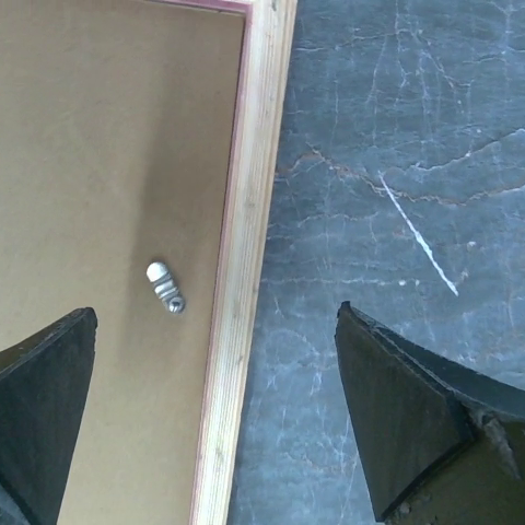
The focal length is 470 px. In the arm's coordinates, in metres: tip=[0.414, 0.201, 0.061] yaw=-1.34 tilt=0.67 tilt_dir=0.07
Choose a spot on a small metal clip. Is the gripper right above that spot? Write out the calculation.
Small metal clip: pixel (159, 272)
Going straight down, the gripper lands at: (201, 277)
Error right in the picture ≈ -0.017 m
Error up in the picture ≈ 0.003 m
Picture right, in the arm's axes = (cos(yaw), sin(yaw)) = (cos(-1.34), sin(-1.34)) = (0.229, -0.973)
Picture up, in the arm's axes = (-sin(yaw), cos(yaw)) = (0.973, 0.229)
Move = error right · picture right + error up · picture up = -0.017 · (0.229, -0.973) + 0.003 · (0.973, 0.229) = (-0.001, 0.017) m
Target = tip + move = (0.414, 0.201) + (-0.001, 0.017) = (0.413, 0.218) m
Distance to move = √((-0.001)² + 0.017²) = 0.017 m
Lined up (within 0.02 m)? 0.017 < 0.02, so yes
